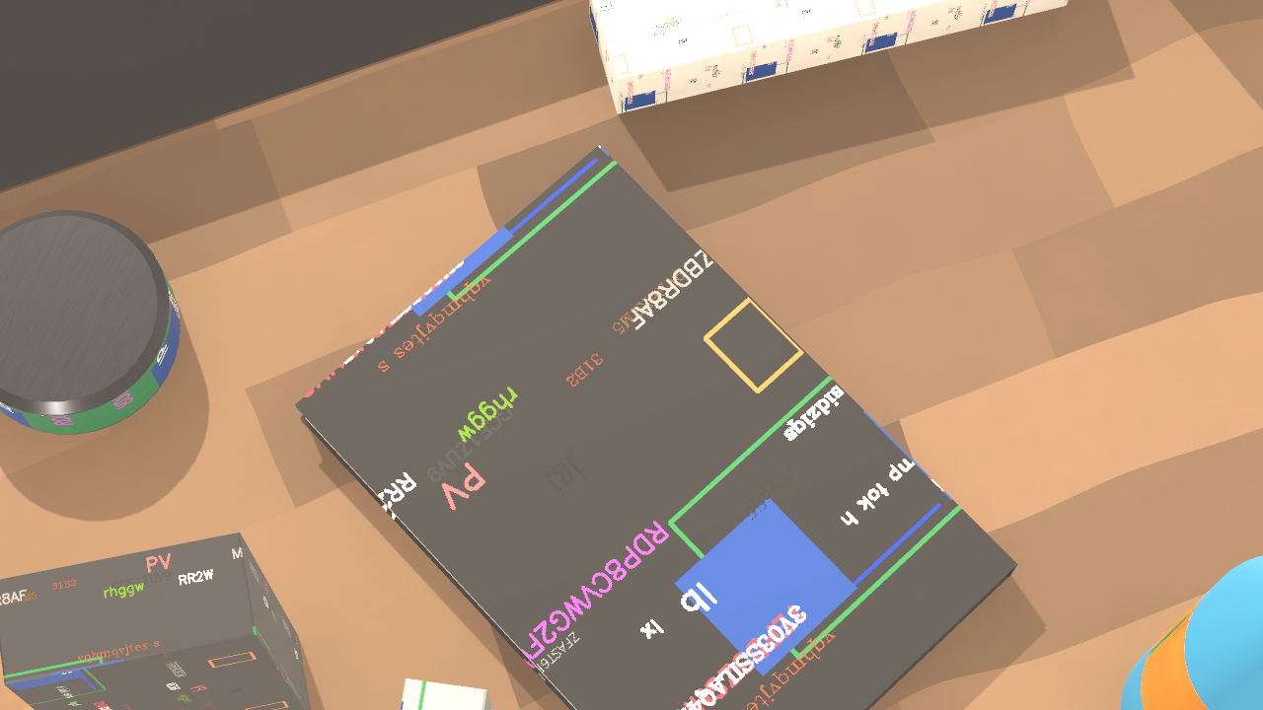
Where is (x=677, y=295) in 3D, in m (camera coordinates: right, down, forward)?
(0.018, -0.024, 1.018)

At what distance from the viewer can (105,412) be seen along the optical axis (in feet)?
3.277

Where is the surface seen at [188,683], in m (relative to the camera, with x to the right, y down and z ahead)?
(-0.151, 0.112, 0.872)

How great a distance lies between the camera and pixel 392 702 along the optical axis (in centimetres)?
98.6

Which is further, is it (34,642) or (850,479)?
(850,479)

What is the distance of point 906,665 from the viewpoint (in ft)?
3.193

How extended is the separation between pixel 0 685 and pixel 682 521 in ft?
2.830

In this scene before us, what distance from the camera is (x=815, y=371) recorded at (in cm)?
100.9

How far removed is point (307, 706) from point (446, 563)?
7.5cm

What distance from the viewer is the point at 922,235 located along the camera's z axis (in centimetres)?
104.7

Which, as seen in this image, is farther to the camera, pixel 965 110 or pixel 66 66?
pixel 66 66

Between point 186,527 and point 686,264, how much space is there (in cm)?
22.3

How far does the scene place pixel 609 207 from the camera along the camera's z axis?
1030 mm

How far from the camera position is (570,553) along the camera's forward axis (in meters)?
0.986

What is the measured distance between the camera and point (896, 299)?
103.9 cm

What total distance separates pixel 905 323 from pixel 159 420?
0.302 metres

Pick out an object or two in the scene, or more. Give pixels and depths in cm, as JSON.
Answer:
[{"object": "book", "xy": [649, 471], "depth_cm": 99.6}]

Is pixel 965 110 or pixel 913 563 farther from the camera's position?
pixel 965 110
